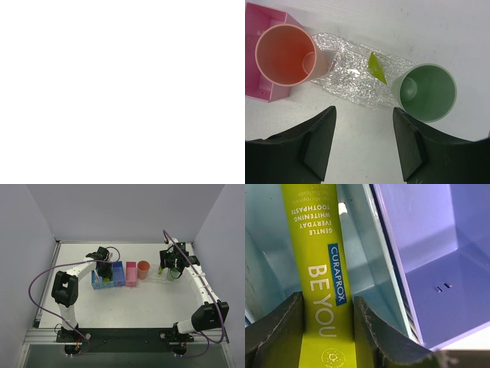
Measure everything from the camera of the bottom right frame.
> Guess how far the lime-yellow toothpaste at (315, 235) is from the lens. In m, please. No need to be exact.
roughly 0.13 m
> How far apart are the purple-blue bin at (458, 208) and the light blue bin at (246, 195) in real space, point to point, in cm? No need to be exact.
roughly 14 cm
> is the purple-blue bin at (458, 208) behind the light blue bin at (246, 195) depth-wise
yes
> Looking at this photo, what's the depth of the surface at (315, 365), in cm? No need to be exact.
roughly 14 cm
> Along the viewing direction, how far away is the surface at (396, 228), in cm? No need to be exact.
roughly 19 cm
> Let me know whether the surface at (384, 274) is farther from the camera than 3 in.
yes
